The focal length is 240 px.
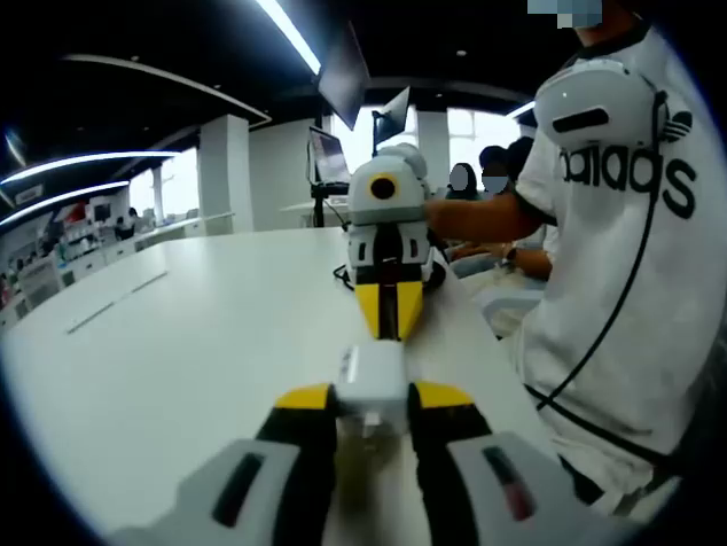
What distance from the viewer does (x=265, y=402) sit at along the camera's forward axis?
0.428 feet

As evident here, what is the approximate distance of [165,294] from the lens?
30.1cm

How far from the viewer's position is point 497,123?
381.1 centimetres

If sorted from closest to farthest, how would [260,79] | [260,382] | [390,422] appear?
[390,422], [260,382], [260,79]

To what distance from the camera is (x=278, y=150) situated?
14.509 ft

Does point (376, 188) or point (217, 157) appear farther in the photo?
point (217, 157)

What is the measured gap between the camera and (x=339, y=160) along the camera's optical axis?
101.9cm

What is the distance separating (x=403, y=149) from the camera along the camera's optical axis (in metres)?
0.24

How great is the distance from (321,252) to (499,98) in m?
4.80

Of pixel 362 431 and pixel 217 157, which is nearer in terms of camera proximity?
pixel 362 431

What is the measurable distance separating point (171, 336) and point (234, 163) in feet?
14.87

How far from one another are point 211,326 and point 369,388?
20.4 cm

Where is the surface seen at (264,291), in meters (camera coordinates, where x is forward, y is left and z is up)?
(0.304, 0.133, -0.025)

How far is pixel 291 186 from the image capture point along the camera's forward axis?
462.1 centimetres

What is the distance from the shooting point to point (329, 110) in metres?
4.06

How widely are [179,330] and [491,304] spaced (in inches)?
19.86

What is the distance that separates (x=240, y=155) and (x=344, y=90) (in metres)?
4.00

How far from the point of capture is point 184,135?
3.27 meters

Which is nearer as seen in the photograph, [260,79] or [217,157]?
[260,79]

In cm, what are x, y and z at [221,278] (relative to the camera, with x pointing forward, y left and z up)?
(36.6, 24.5, -0.9)

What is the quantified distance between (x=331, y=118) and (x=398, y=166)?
499.0 cm

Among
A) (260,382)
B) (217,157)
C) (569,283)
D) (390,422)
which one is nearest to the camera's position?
(390,422)

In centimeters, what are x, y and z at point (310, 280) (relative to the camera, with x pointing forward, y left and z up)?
(33.7, 7.6, -1.1)
